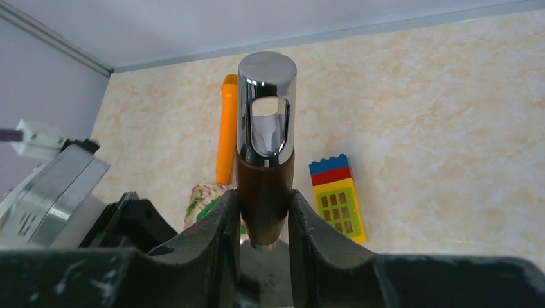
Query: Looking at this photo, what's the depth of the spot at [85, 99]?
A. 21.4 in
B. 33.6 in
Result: B. 33.6 in
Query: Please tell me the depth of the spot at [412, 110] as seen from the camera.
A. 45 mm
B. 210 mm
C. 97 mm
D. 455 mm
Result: D. 455 mm
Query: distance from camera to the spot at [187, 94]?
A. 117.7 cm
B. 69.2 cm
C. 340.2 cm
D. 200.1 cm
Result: B. 69.2 cm
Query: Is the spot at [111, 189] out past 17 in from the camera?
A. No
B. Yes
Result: B. Yes
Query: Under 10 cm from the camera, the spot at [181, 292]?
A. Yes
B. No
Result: A. Yes
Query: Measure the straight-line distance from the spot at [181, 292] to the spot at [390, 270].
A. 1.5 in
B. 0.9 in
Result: A. 1.5 in
